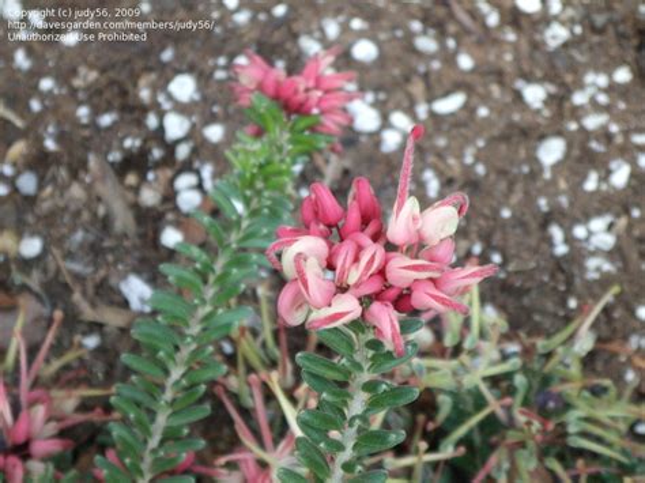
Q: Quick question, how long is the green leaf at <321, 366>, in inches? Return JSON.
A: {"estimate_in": 0.4}
